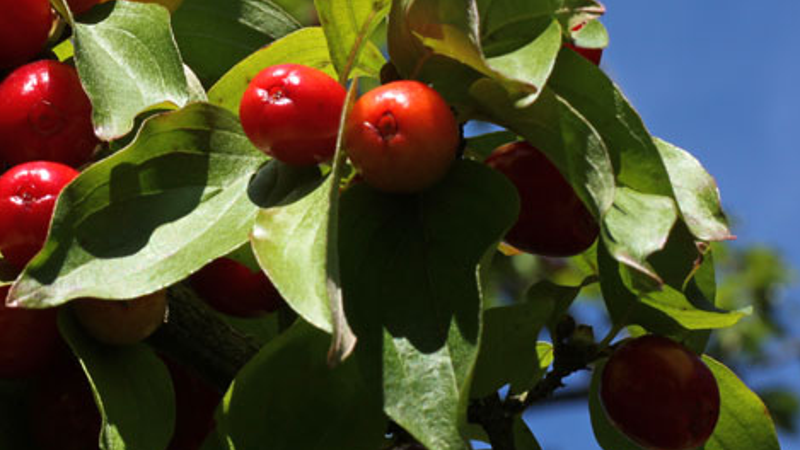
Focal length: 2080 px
(1) How far is the green leaf at (x=422, y=295) from me, looking through this camera in cm? Number only.
Solution: 25.0
(2) How far is the red berry at (x=659, y=394) from me, looking through this camera in cm? Number only.
Solution: 26.6
(3) How far is the point at (x=234, y=166) from me, looking through this camera in cm? Number only.
Solution: 26.5
(4) How far is the point at (x=234, y=304) from me, looking through this camera in cm? Number only.
Solution: 27.5
(5) How far is the point at (x=393, y=215) from me, looking through this camera in cm? Number only.
Solution: 26.1
